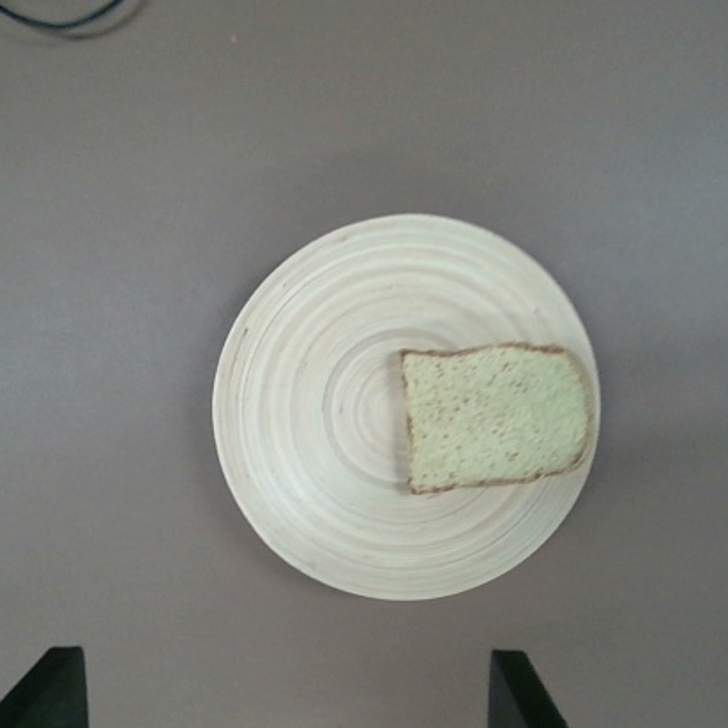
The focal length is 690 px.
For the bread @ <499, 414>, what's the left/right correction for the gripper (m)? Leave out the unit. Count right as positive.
+0.141
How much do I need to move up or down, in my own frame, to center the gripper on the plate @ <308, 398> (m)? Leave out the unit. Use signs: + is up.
+0.054
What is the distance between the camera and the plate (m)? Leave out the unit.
0.558
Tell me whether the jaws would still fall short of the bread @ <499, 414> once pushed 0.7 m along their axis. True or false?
false
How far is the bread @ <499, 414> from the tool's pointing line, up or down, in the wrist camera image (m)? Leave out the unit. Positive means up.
+0.043
